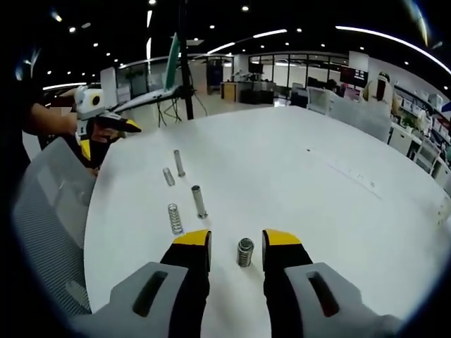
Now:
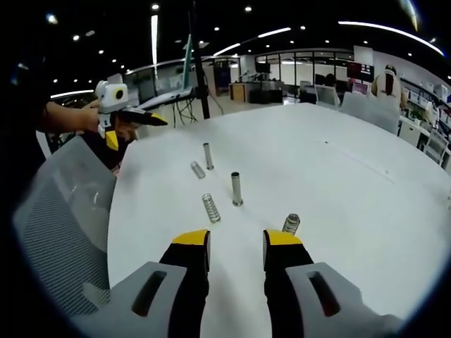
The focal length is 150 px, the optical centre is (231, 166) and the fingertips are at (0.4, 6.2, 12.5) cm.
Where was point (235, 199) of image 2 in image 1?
[198, 212]
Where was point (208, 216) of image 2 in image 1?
[171, 227]
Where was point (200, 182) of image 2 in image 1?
[169, 190]
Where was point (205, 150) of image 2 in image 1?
[175, 157]
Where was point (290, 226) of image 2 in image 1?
[242, 251]
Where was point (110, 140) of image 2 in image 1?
[84, 150]
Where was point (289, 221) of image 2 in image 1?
[240, 247]
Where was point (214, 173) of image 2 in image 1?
[184, 181]
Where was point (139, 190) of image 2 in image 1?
[114, 194]
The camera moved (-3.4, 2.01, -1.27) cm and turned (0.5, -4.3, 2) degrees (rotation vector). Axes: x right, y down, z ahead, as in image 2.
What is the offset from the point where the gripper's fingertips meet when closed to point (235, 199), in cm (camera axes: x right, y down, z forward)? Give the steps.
In image 1: (198, 212)
Lens distortion: small
Corrected for the turn = (198, 212) rotated by (-0.5, 4.3, -2) degrees = (211, 214)
Shift in x = 211 - 235 = -24 px
Pixels from centre = 211 - 231 = -20 px
Depth = (focal length · move right - pixels from centre · move ahead) / shift = (150 · (-3.4) - (-20) · (-1.27)) / (-24) = (-510 - 25.4) / (-24) = -535.4 / (-24) = 22.3 cm
Right of the camera ≈ 0.6 cm
Down from the camera ≈ 5.1 cm
From the fingertips = (right, down, depth) - fingertips = (0.6, 5.1, 22.3) - (0.4, 6.2, 12.5) = (0.2, -1.1, 9.8) cm
Between the fingers? no
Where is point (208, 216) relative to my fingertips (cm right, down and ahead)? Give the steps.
In image 1: (171, 227)
Lens distortion: too large to triangulate
Estimated depth ≈ 21.5 cm
Right of the camera ≈ -3.4 cm
Down from the camera ≈ 7.6 cm
From the fingertips = (right, down, depth) - fingertips = (-3.4, 7.6, 21.5) - (0.4, 6.2, 12.5) = (-3.8, 1.4, 9.0) cm
Between the fingers? no
